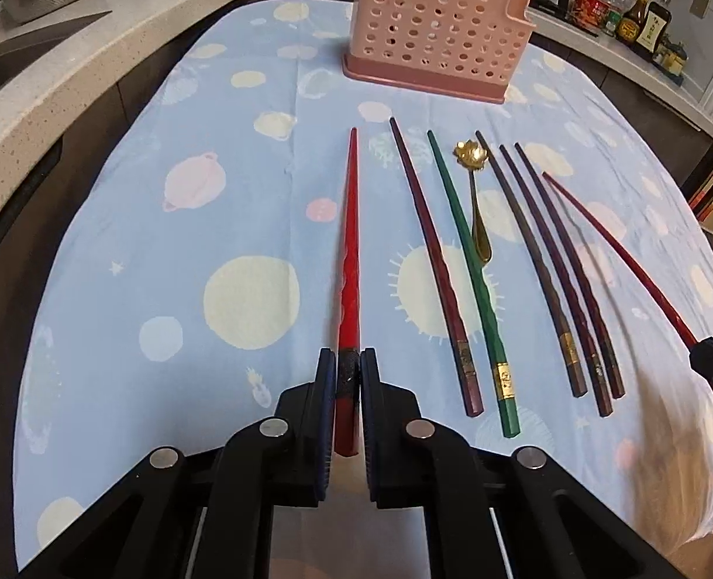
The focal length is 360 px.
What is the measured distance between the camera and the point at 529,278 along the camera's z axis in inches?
8.42

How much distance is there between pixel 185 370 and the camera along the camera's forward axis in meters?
0.153

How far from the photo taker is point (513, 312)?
19.9cm

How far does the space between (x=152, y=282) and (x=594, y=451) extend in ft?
0.869

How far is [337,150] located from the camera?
0.809ft

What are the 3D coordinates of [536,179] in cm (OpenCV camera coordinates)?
(15.6, -9.2, 27.2)

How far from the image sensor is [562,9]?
62.5cm

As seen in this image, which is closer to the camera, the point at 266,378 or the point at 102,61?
the point at 266,378

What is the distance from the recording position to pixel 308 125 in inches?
10.10

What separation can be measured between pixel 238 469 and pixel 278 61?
1.225ft

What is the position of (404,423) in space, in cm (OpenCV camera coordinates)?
(1.1, 3.1, 7.9)

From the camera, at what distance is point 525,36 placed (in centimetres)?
26.9

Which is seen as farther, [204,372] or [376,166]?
[376,166]

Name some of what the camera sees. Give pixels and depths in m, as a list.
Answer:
- gold spoon (475, 189): 0.249 m
- red chopstick (350, 248): 0.193 m
- pink perforated holder (437, 37): 0.272 m
- blue planet-print cloth (230, 213): 0.203 m

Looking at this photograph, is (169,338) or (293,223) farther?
(293,223)

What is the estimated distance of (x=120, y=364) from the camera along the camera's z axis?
14.7cm

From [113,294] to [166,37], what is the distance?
12.63 inches

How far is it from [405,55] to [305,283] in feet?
0.842
